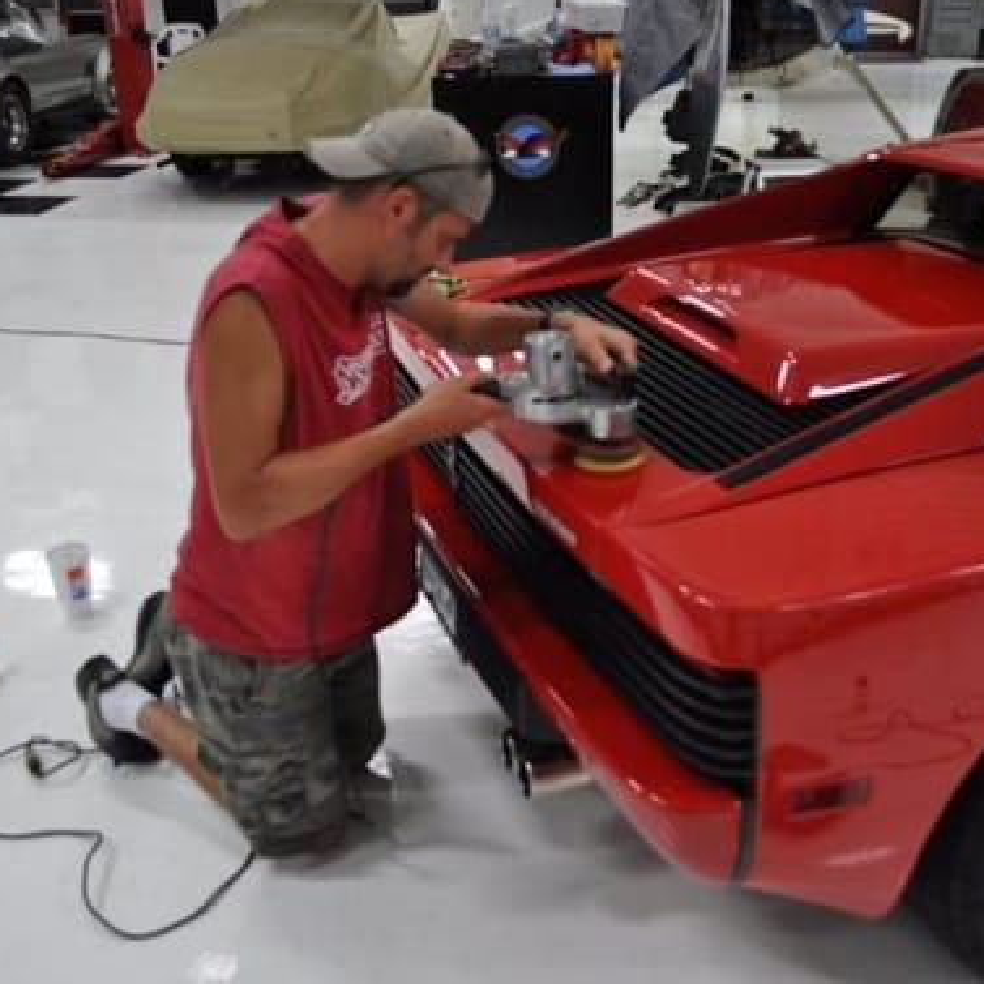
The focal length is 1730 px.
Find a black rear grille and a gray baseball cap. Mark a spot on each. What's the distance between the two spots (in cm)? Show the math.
Black rear grille: at (606, 630), depth ≈ 245.2 cm
Gray baseball cap: at (413, 157), depth ≈ 240.4 cm
Difference in the image plane ≈ 71.5 cm
Depth difference = 245.2 − 240.4 = 4.8 cm
Distance = √(difference in the image plane² + depth difference²) = √(71.5² + 4.8²) = 71.7 cm
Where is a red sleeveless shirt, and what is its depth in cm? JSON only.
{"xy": [322, 405], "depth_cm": 257.0}
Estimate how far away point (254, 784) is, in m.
2.764
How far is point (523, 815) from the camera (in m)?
2.969
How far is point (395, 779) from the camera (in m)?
3.077
